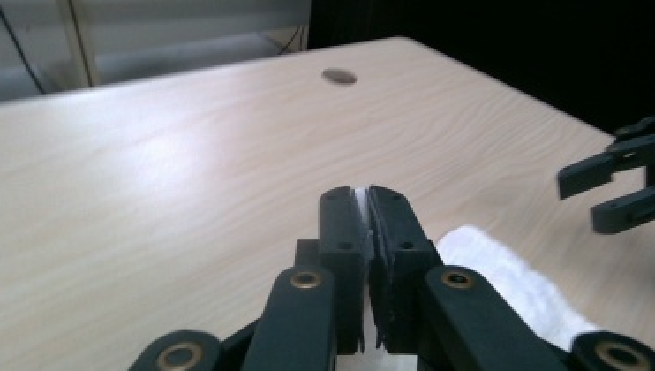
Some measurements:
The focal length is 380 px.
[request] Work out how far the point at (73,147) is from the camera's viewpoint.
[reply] 12.9 inches.
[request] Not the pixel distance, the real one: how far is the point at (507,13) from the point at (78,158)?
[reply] 40.8 inches.
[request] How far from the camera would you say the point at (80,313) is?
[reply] 8.6 inches.
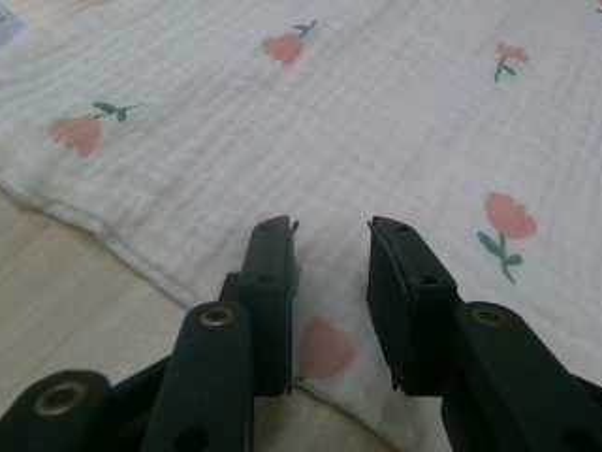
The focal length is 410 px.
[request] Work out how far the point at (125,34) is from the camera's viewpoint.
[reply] 6.0 inches.
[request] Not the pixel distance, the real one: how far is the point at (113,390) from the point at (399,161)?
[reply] 4.4 inches.
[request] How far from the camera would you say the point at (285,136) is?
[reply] 5.5 inches.
